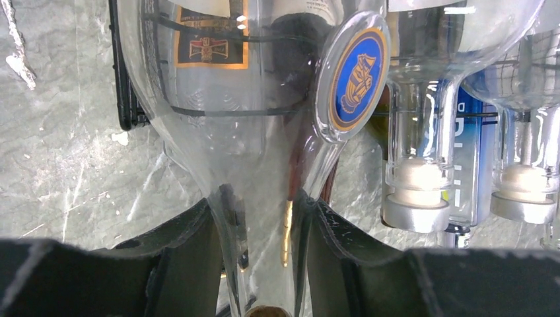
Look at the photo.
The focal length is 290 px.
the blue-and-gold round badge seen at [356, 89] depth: 8.2 cm
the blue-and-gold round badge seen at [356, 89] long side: 2.9 cm
